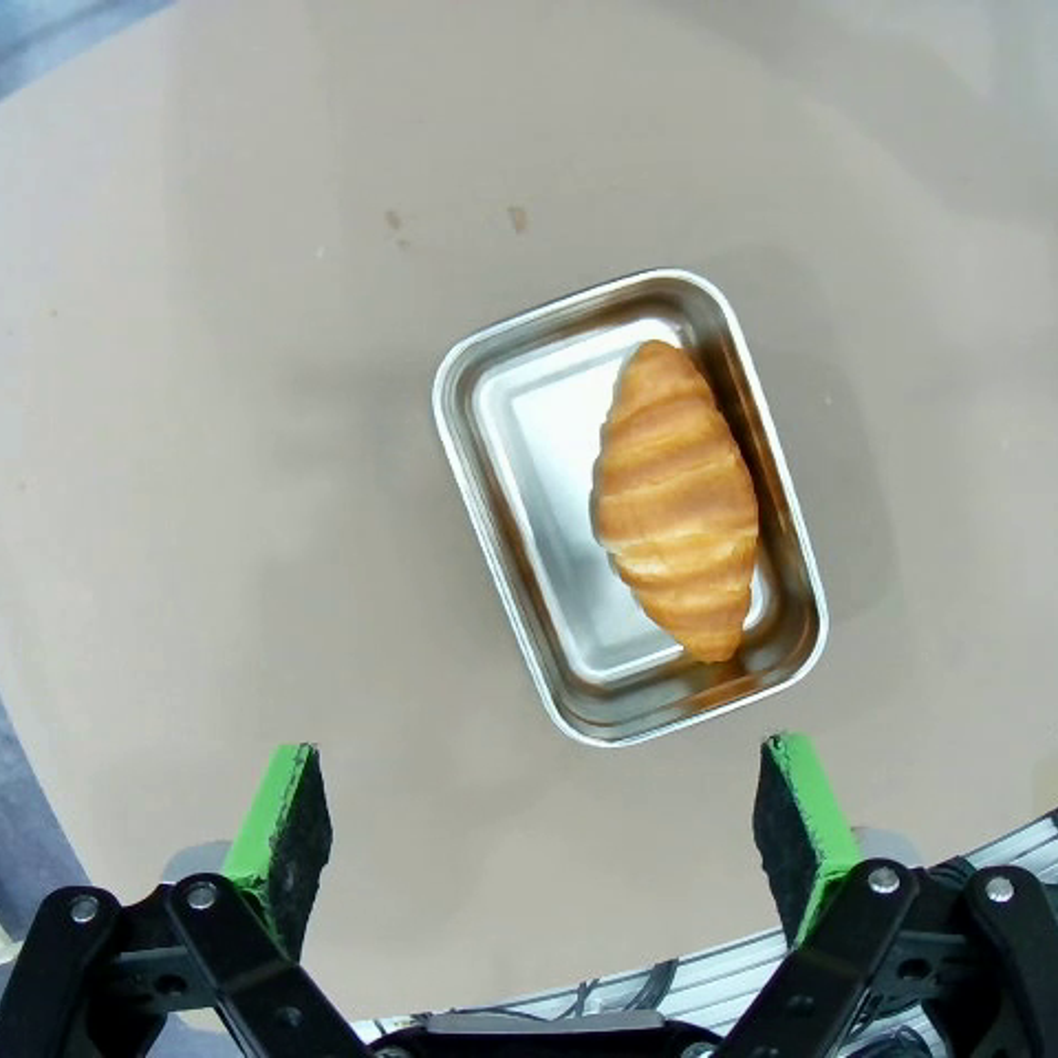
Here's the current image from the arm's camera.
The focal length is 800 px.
need width of the croissant @ column 675, row 494
7.0 cm
Work out how long the croissant @ column 675, row 494 is.
12.7 cm
